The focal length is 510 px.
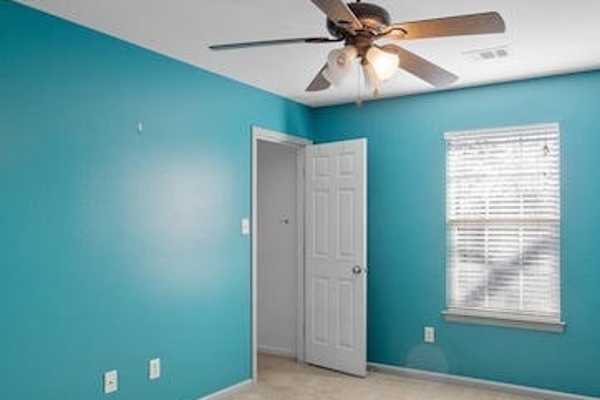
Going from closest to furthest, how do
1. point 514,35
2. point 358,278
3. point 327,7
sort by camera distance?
point 327,7
point 514,35
point 358,278

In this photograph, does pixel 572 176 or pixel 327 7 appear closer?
pixel 327 7

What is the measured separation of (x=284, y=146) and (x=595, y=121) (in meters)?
2.83

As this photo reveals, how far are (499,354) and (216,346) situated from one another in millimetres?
2195

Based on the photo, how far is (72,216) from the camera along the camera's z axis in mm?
3074

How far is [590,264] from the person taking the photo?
3.51 metres

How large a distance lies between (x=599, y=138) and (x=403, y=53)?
2083 mm

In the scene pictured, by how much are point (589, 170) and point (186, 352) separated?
3.18m

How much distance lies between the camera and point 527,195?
12.5 ft

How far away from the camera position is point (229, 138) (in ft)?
13.4

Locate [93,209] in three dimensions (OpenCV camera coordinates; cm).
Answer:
(-119, 7, 318)

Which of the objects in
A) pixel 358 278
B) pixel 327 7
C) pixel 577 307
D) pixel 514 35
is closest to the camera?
pixel 327 7

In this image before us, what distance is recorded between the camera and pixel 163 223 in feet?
11.7

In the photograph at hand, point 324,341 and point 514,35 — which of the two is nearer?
point 514,35

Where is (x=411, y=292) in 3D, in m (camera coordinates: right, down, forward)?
(0.98, 0.81, 4.36)

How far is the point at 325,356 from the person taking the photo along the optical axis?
15.1ft

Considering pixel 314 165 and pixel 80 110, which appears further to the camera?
pixel 314 165

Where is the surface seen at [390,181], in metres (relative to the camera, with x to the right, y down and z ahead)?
(0.82, -0.16, 4.54)

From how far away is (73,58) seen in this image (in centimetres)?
313

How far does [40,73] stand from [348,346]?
119 inches

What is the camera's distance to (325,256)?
4.63 meters

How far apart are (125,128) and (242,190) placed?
1.10 metres

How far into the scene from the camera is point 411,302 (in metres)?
4.36
